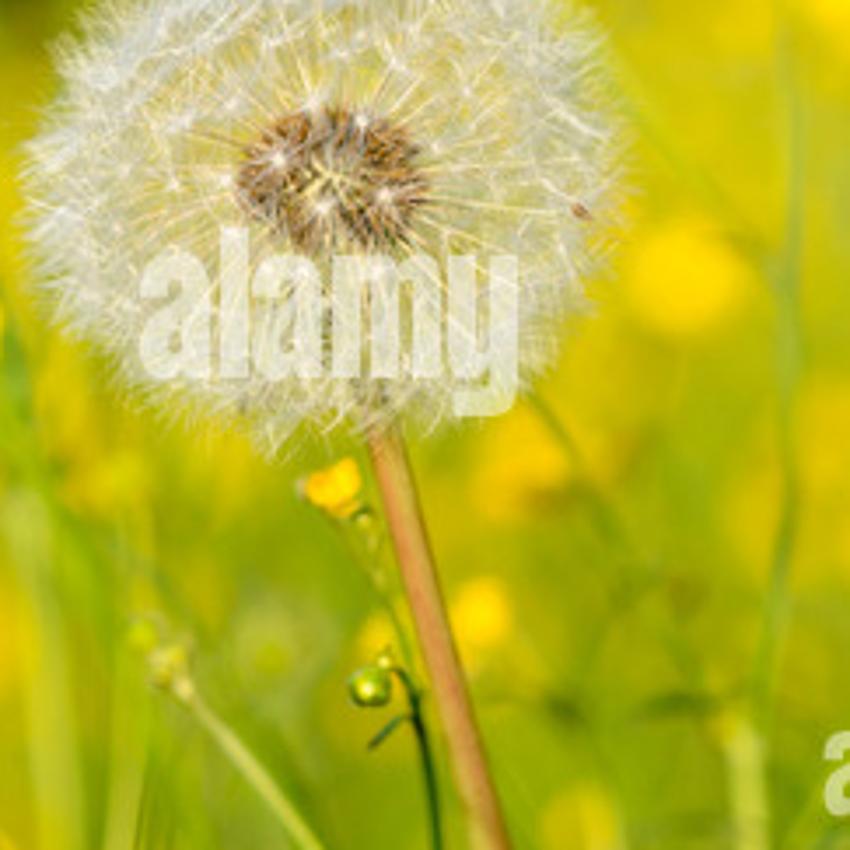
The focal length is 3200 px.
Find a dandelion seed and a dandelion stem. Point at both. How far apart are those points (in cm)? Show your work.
Dandelion seed: pixel (323, 148), depth ≈ 26.9 cm
Dandelion stem: pixel (477, 785), depth ≈ 25.4 cm
Difference across the image ≈ 5.3 cm
Depth difference = 26.9 − 25.4 = 1.5 cm
Total distance = √(difference across the image² + depth difference²) = √(5.3² + 1.5²) = 5.5 cm
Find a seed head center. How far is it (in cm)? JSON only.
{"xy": [334, 180], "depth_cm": 26.6}
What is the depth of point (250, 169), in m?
0.274
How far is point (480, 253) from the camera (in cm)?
28.0
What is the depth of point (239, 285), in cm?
27.3
